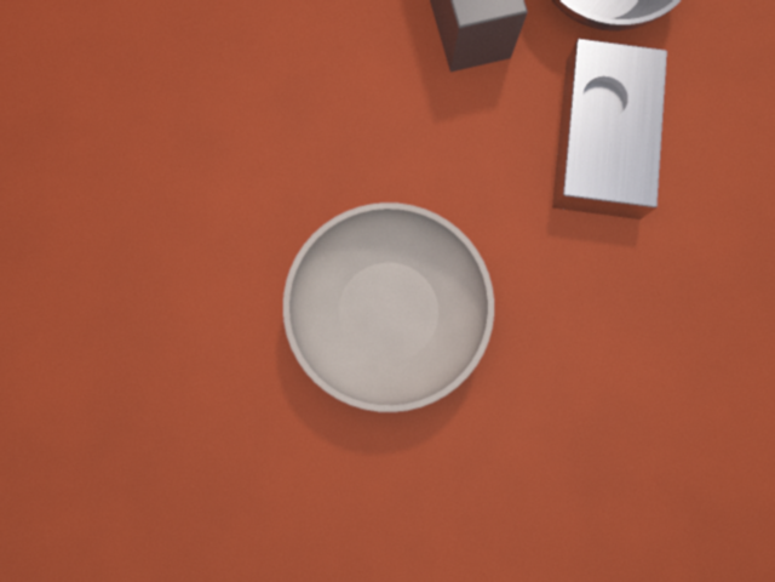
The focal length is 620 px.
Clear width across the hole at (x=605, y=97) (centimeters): 2.5 cm
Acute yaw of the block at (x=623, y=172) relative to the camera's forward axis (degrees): 7°
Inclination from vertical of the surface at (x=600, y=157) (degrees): 90°
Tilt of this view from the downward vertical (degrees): 10°
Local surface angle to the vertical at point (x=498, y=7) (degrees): 90°
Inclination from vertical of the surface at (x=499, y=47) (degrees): 0°
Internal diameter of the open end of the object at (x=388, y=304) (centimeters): 10.1 cm
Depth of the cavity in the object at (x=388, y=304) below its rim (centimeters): 2.6 cm
